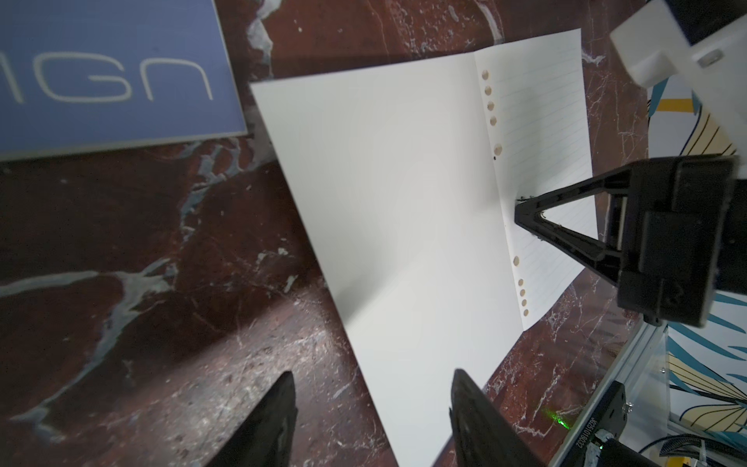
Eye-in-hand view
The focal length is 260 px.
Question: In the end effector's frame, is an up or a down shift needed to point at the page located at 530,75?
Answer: For pointing at the page located at 530,75, the required vertical shift in the gripper's own frame is up.

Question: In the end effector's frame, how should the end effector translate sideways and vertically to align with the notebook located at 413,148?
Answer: You'd move 2.4 cm to the right and 6.0 cm up.

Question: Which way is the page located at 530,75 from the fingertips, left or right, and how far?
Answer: Just about 12.5 cm to the right.

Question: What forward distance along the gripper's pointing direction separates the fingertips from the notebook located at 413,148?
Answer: Around 9.6 cm to go.

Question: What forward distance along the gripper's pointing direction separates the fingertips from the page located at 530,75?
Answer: Still 17.5 cm.

